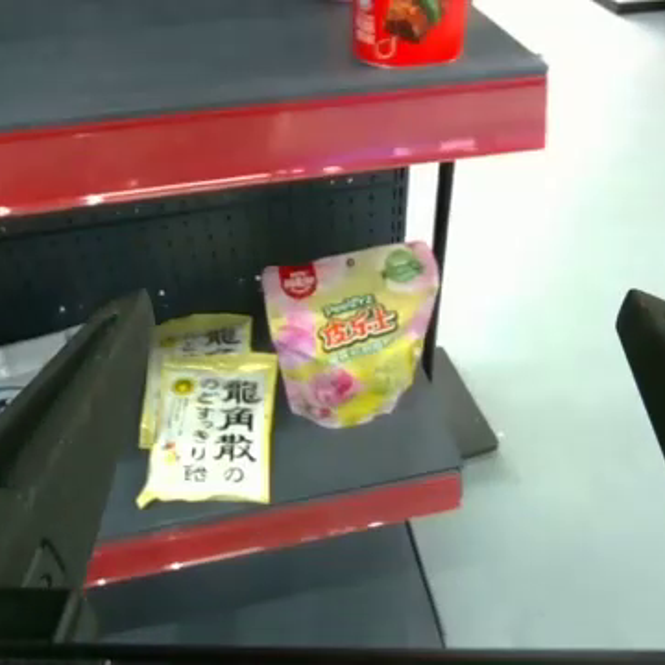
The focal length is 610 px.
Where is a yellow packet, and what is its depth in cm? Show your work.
Position in the image: (209, 425)
Edge pixels: (158, 427), (271, 434)
Size in pixels = sqrt((271 - 158)^2 + (434 - 427)^2) = 113 px
True size: about 11.9 cm
Distance = focal length * true size / size in pixels = 610 * 11.9 / 113 = 64.2 cm
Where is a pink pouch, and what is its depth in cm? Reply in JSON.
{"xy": [348, 333], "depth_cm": 60.2}
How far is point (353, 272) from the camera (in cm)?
57.7
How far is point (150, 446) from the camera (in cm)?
66.0
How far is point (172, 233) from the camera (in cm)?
71.1
